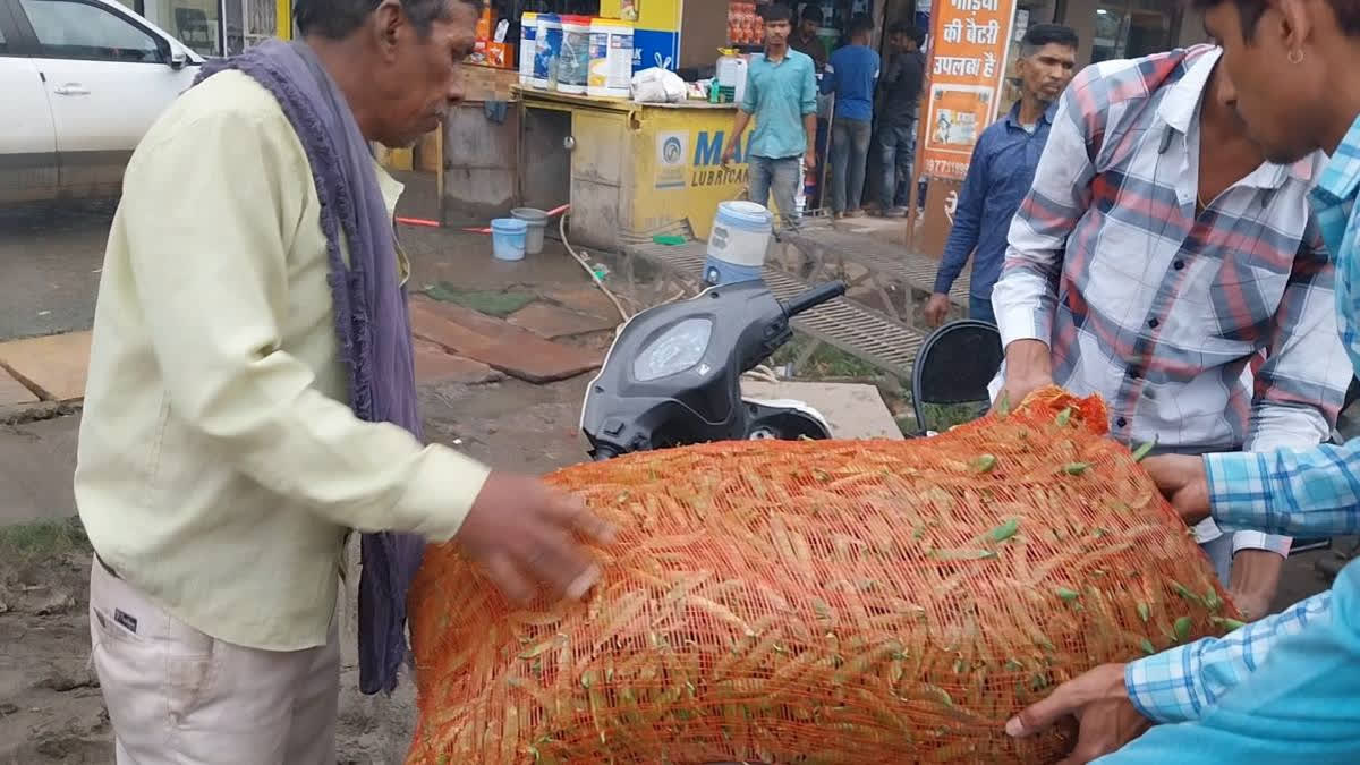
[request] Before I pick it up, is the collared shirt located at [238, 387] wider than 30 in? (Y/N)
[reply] N
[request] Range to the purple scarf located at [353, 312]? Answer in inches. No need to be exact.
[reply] 71 in
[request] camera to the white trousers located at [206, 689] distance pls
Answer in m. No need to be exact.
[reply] 1.87 m
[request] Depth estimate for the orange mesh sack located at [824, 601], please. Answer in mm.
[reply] 1660 mm
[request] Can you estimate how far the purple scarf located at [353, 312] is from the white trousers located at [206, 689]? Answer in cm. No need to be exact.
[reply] 48 cm
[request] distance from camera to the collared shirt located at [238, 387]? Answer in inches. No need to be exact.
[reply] 64 in
